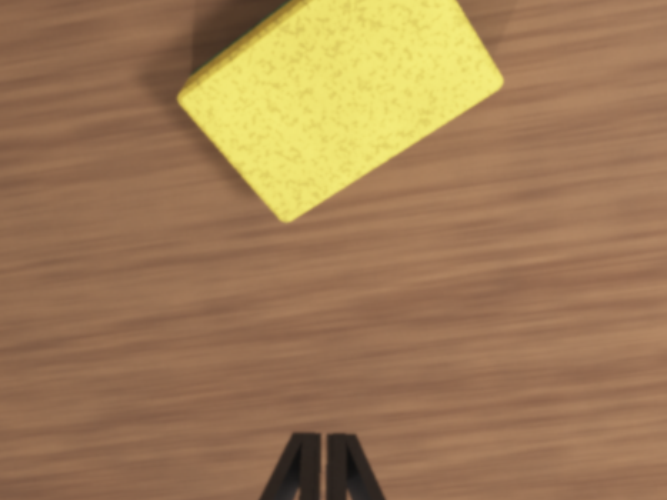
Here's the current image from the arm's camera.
The distance from the camera to the sponge at (342, 75) is 27.3cm.
The nearer to the camera, of the point at (113, 196) and the point at (507, 25), is the point at (507, 25).
Between the point at (224, 119) and the point at (447, 309), the object deeper in the scene is the point at (447, 309).
The straight-line distance between the point at (447, 309) and the sponge at (342, 75) is 14.5cm.
Along the camera's viewing axis, the point at (114, 97) is 30.9cm out.
Looking through the camera, the point at (524, 130) is about 31.3cm away.
Measured point to point, the point at (599, 247) and the point at (224, 119) are 18.9cm apart.
